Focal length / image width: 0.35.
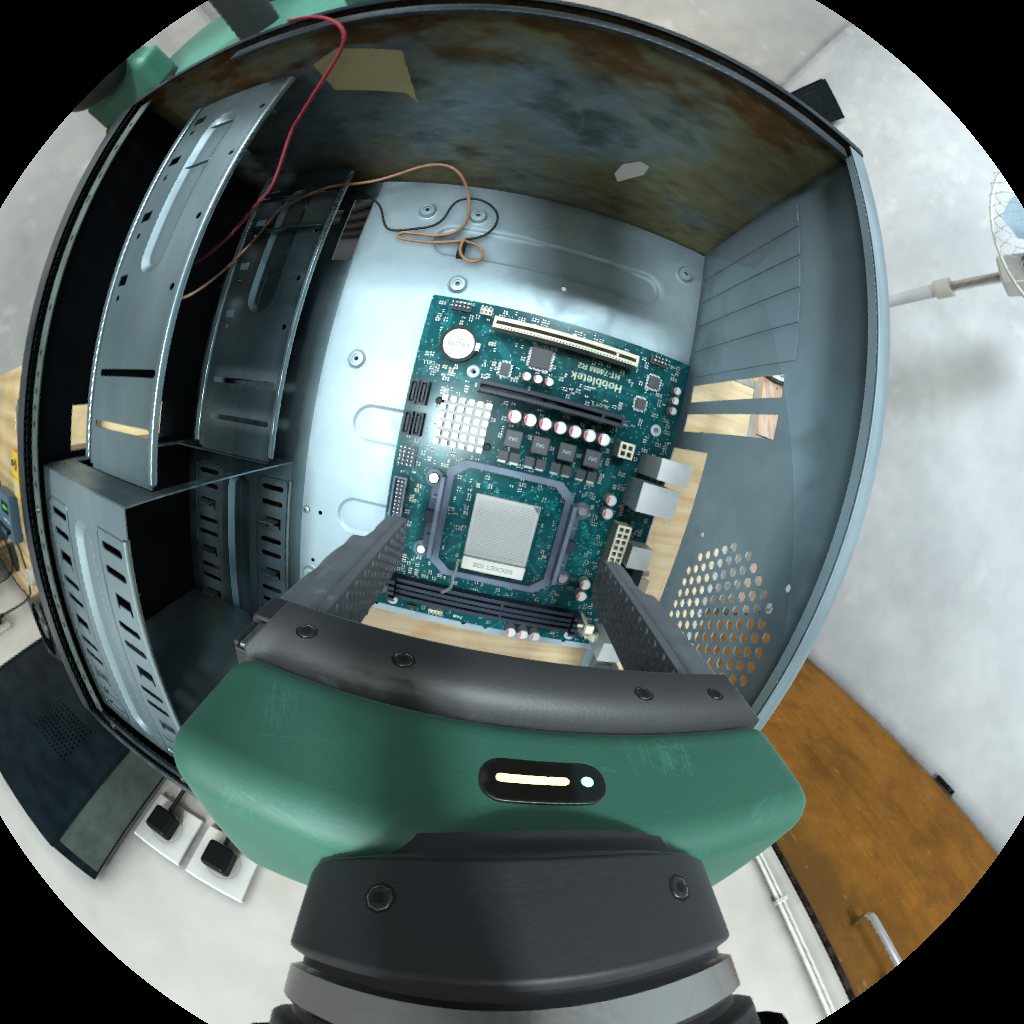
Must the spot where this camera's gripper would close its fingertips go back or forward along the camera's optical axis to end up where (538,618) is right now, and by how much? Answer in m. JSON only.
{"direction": "forward", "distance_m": 0.061}

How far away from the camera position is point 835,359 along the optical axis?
3.57 inches

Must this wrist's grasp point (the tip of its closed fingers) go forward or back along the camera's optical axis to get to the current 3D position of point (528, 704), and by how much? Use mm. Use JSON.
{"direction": "back", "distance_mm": 125}

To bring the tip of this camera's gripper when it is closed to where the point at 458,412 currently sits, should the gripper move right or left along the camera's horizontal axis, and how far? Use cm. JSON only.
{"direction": "left", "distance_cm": 2.8}

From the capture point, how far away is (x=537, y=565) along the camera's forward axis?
0.793 feet

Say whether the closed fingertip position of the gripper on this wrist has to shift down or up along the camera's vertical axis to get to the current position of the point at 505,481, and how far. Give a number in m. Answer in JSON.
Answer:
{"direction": "up", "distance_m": 0.045}

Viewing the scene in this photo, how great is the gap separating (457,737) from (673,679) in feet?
0.18

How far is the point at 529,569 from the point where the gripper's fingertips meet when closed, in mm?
62

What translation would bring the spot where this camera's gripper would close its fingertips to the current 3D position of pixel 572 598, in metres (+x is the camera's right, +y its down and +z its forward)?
(0.048, 0.036, 0.065)

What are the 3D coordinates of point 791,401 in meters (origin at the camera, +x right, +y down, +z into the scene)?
(0.122, -0.048, 0.118)

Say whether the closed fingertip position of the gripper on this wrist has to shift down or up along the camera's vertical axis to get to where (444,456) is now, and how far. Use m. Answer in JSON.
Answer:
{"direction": "up", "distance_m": 0.061}

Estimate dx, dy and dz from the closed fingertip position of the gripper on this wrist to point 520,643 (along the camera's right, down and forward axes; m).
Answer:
(0.012, 0.082, 0.098)

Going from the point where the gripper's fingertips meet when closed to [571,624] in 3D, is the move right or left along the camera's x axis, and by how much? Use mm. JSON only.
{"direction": "right", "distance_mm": 47}

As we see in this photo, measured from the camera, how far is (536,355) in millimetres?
207

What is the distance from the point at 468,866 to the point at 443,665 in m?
0.04

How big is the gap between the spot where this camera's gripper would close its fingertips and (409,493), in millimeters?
85

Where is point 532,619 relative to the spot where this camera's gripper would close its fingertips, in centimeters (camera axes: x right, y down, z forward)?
(1.9, 5.0, 6.0)

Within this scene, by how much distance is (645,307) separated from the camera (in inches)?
8.23

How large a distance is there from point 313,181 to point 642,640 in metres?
0.35

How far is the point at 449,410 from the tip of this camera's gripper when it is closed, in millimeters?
99
